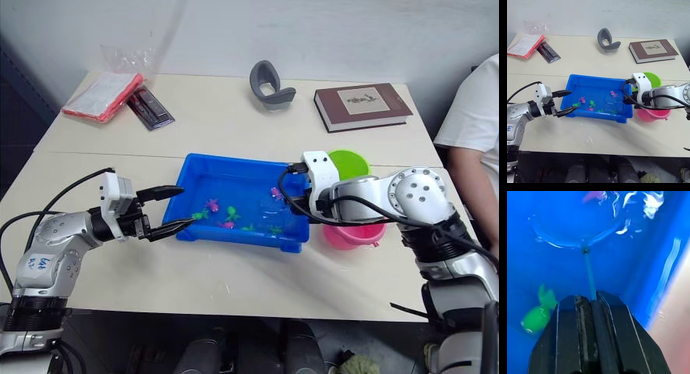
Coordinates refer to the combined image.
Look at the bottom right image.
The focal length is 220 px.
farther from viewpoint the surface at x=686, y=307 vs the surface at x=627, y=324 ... surface at x=686, y=307
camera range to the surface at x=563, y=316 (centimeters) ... 7.0
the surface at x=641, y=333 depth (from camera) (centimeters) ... 6.7
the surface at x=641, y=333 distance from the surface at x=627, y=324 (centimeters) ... 0.5
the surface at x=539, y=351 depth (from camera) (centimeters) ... 6.1
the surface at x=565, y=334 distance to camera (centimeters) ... 6.4
